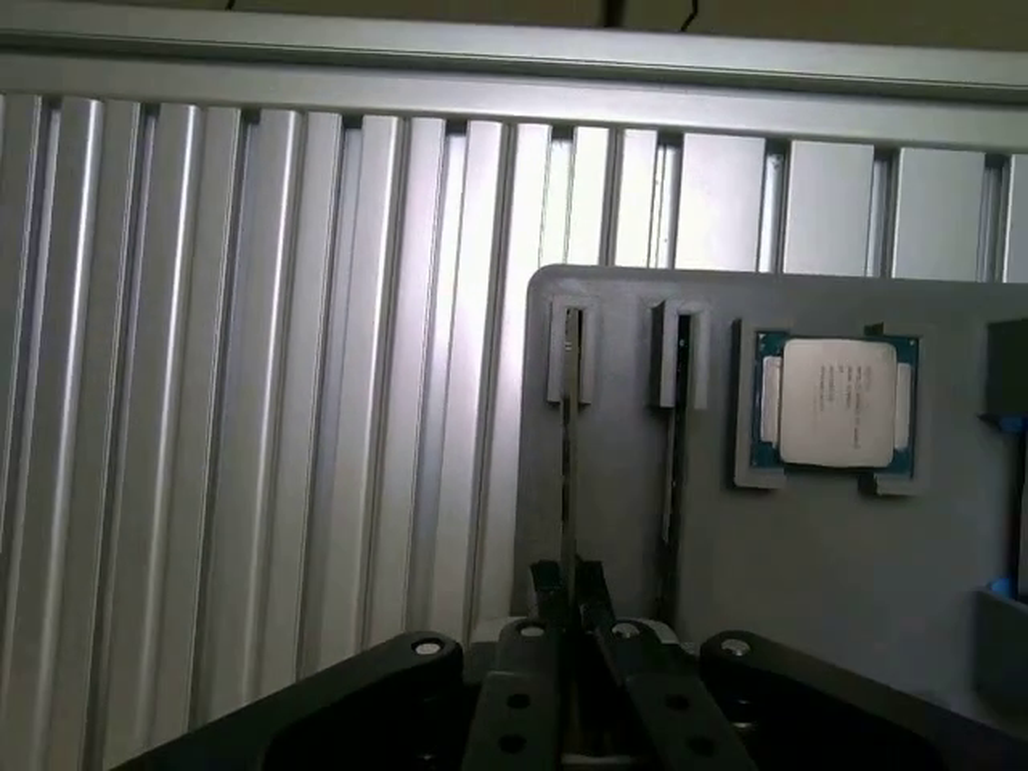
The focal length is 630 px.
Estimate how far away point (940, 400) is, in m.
0.22
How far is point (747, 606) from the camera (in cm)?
22.0
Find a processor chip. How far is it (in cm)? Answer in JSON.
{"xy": [837, 392], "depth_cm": 20.7}
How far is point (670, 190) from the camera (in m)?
0.23
